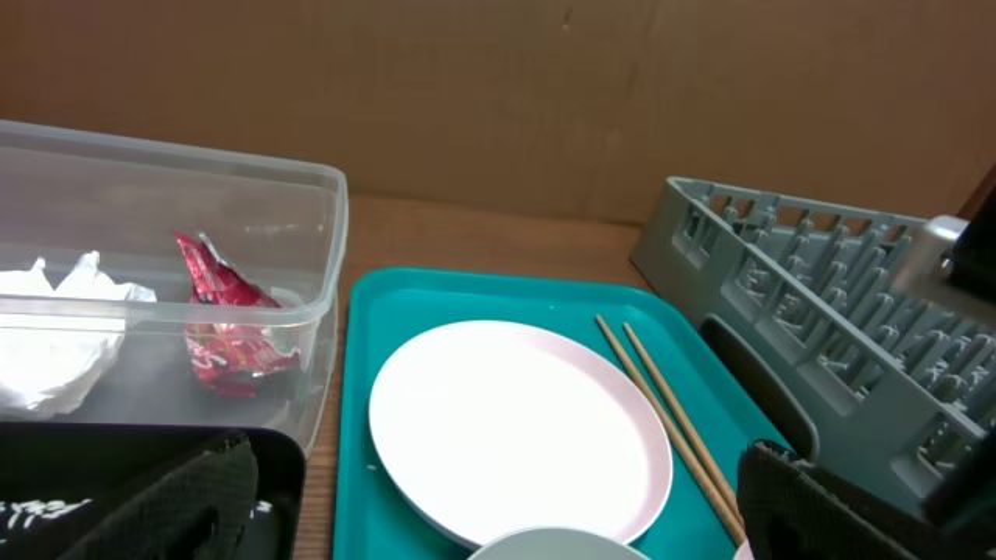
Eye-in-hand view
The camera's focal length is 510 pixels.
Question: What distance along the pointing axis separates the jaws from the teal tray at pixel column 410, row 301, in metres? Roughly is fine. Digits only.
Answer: 0.30

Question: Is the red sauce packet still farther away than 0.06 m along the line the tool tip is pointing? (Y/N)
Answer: Y.

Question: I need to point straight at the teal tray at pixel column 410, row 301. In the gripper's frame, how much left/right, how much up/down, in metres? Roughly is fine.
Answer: left by 0.08, down by 0.13

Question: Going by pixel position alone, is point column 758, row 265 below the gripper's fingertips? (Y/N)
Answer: N.

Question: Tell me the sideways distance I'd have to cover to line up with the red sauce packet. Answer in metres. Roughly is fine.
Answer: left by 0.12

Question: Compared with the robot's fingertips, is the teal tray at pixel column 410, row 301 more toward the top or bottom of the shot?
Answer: Top.

